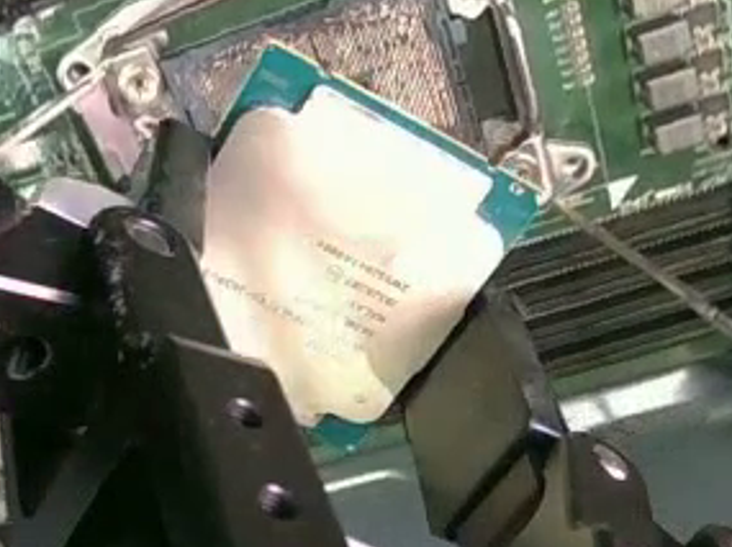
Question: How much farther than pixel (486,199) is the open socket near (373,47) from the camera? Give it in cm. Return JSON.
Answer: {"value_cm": 7.0}

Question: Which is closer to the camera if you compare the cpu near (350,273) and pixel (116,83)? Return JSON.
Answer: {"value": "cpu near (350,273)"}

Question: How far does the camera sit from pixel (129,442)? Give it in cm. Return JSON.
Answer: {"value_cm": 8.9}

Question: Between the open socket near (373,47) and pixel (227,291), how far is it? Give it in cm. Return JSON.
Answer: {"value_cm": 8.8}

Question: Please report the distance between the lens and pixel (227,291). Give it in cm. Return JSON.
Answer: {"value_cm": 14.5}

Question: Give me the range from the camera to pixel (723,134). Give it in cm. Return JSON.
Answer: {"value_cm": 23.4}

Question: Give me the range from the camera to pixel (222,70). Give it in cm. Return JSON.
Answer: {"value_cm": 21.3}

